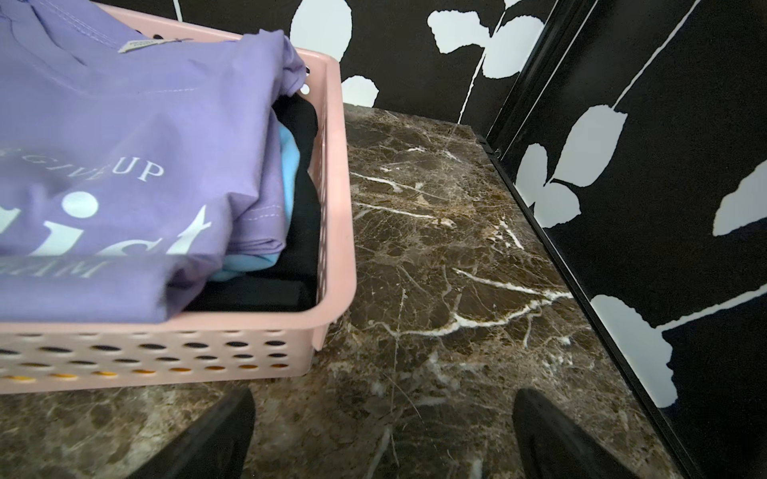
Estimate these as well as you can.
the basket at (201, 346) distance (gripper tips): 0.08 meters.
